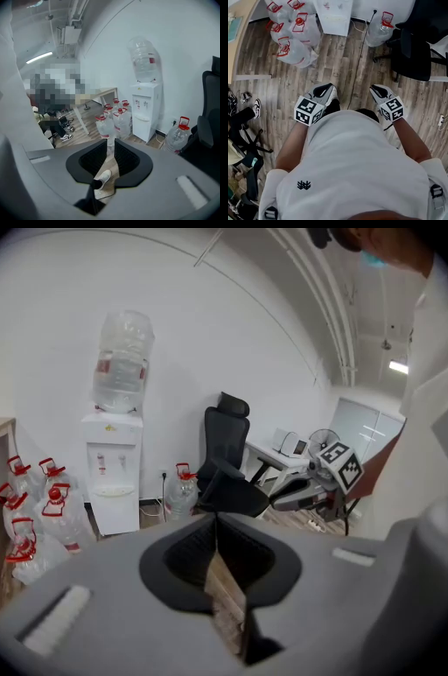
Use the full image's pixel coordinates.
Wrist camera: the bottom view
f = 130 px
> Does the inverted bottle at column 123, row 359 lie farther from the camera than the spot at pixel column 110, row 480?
No.
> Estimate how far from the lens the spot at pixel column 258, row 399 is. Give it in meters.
Its depth is about 1.360 m.
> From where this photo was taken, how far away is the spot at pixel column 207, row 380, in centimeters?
It's about 95.6 cm away.
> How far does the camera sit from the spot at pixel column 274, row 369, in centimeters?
Looks like 134.4 cm.
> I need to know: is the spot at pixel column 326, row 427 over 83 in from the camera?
Yes.
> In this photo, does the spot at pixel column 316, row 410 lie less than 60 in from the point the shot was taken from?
No.
